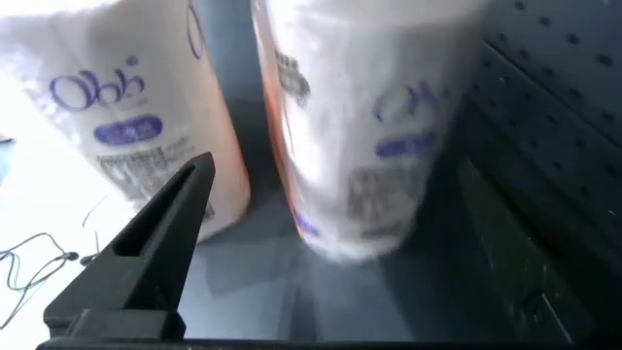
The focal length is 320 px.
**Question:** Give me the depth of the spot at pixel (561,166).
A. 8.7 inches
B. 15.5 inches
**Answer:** A

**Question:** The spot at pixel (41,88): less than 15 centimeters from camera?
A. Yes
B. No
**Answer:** A

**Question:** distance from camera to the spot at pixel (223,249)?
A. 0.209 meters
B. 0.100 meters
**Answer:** A

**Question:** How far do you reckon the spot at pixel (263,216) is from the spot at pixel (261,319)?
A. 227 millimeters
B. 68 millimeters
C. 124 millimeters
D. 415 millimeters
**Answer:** B

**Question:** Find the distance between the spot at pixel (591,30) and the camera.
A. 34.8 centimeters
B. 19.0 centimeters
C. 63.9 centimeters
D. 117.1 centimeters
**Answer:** B

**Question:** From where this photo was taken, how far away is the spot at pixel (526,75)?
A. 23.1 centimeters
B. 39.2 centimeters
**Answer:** A

